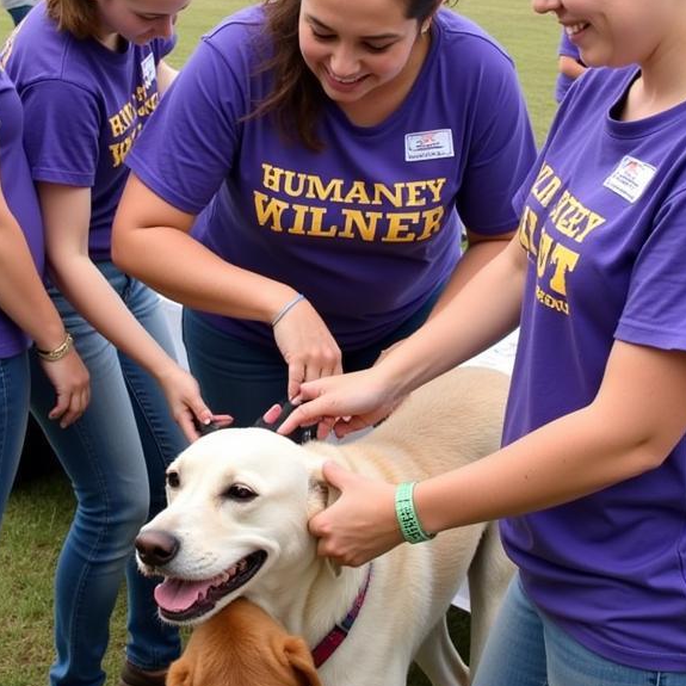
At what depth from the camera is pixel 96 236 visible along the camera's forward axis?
10.8 ft

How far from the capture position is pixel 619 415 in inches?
63.9

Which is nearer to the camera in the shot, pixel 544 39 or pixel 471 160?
pixel 471 160

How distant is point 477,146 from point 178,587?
132 centimetres

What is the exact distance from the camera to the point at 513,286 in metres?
2.36

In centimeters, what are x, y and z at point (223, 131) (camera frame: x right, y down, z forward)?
(-29, -51, 265)

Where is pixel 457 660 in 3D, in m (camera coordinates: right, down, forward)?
(0.35, 0.96, 3.44)

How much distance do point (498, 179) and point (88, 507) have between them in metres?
1.52

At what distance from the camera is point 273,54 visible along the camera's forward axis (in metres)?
2.62

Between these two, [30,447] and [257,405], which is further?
[30,447]

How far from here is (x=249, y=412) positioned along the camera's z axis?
10.3 ft

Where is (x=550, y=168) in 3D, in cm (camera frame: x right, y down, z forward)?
(36, -31, 197)

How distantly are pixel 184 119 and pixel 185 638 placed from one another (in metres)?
2.11

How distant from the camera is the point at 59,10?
3006mm

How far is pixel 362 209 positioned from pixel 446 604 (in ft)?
3.57

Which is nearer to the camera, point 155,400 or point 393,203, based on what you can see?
point 393,203

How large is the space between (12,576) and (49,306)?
2.03m

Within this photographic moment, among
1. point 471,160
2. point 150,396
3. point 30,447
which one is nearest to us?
point 471,160

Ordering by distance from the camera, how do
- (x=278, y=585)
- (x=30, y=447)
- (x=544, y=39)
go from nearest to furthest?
(x=278, y=585), (x=30, y=447), (x=544, y=39)

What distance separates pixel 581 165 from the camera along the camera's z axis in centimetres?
184

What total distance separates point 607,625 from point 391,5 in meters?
1.30

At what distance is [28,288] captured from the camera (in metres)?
2.66

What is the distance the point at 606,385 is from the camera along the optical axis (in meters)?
1.64
